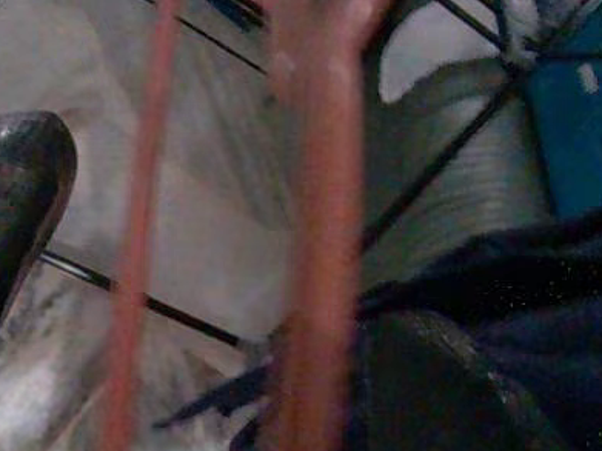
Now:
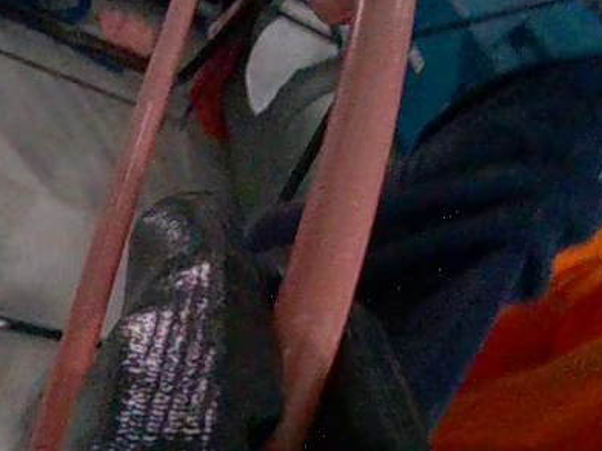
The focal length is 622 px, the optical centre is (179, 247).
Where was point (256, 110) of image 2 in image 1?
[387, 98]
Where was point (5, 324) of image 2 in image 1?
[81, 273]
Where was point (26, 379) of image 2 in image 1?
[93, 332]
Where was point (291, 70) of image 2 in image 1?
[435, 61]
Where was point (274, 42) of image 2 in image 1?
[422, 27]
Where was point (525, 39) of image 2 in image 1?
out of view
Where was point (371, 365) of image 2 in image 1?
on the gripper
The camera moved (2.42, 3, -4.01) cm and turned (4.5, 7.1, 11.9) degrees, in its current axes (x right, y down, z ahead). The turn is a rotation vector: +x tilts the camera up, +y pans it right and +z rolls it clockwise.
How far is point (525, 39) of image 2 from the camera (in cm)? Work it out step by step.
Same point in image 1: out of view, so can't triangulate
Depth by eye ≈ 73.2 cm
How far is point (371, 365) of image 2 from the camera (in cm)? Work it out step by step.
Same point in image 1: it moves with the camera, so can't triangulate
Depth by eye ≈ 6.5 cm
